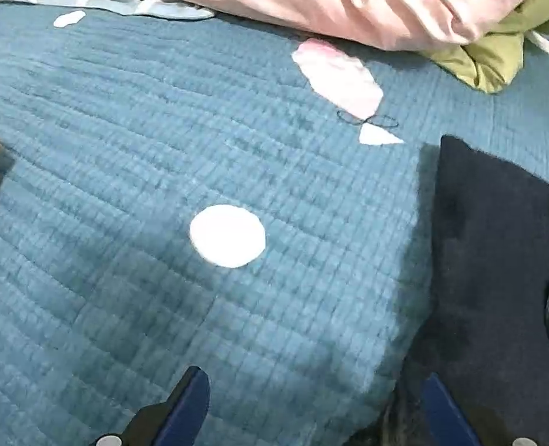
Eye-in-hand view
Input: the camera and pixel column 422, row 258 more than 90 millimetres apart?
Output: yes
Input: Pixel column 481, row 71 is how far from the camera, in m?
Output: ~0.310 metres
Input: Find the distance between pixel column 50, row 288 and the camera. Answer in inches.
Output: ~6.9 inches
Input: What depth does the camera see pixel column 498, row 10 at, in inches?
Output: ~8.5 inches
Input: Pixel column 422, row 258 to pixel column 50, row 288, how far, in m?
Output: ~0.220 metres
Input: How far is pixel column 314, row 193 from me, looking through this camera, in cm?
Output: ~22.1 centimetres
